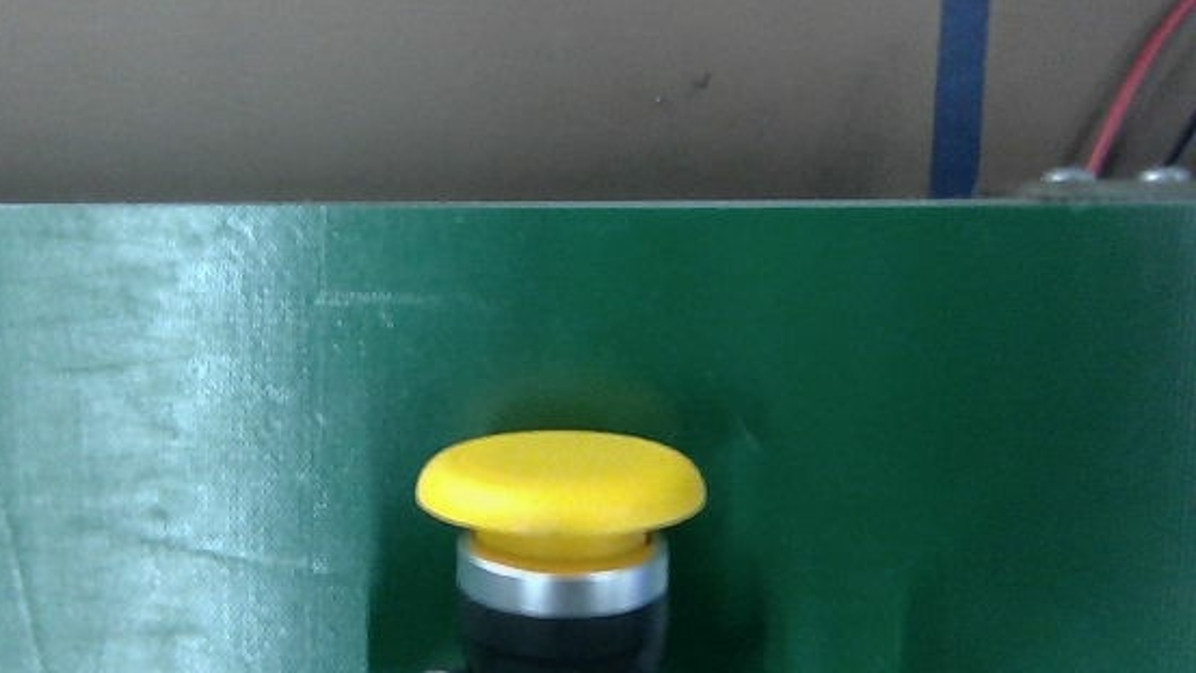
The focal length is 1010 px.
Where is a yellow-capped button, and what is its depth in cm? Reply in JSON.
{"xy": [554, 500], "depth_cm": 14.0}
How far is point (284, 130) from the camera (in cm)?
23.0
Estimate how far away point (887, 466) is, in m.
0.158
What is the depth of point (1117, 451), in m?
0.155
